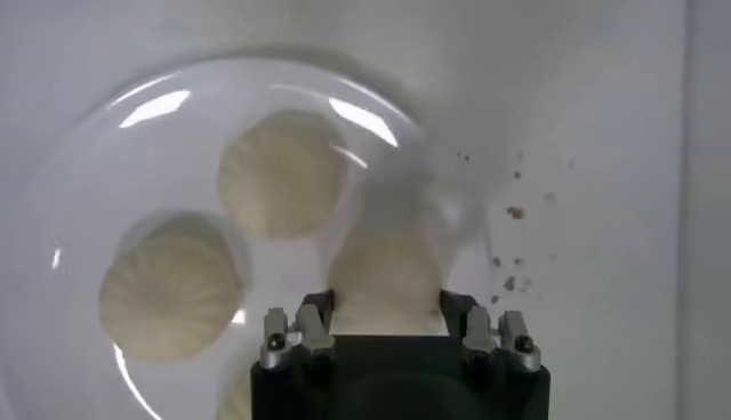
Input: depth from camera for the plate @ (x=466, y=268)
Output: 28.4 cm.
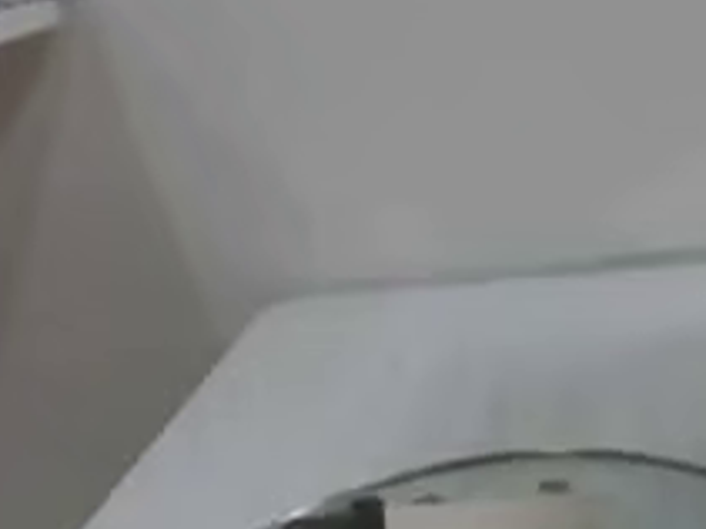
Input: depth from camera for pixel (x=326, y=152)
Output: 70.4 cm.
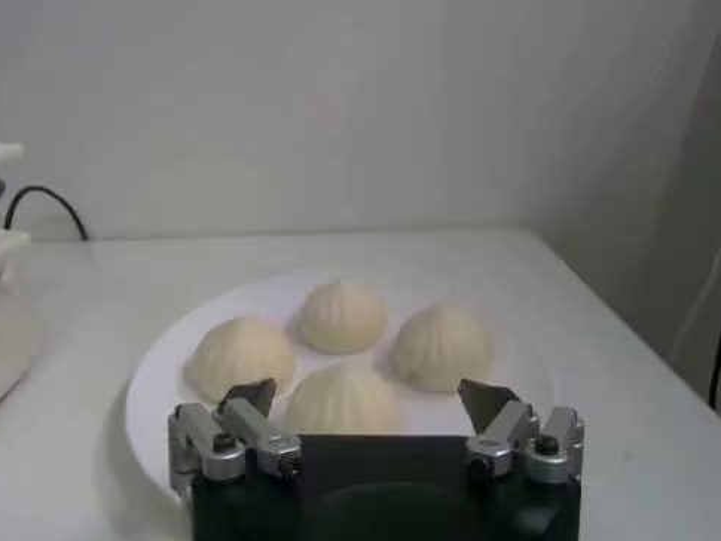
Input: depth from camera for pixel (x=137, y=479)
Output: 31.8 cm.
